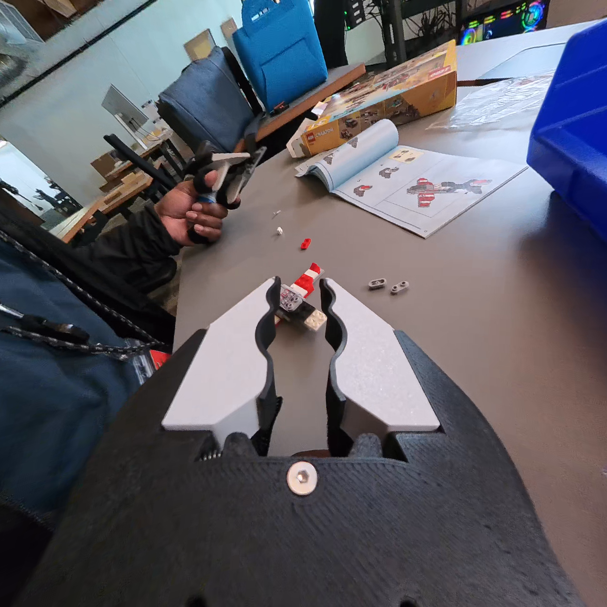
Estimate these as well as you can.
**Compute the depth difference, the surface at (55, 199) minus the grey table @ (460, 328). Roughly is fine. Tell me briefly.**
Close to 4668 mm.

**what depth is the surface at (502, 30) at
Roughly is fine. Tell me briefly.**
Estimated at 1732 mm.

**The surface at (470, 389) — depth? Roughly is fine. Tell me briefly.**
154 mm or so.

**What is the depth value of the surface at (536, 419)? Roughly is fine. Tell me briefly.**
133 mm from the camera.

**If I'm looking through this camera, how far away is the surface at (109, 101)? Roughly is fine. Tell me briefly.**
I'd estimate 3059 mm.

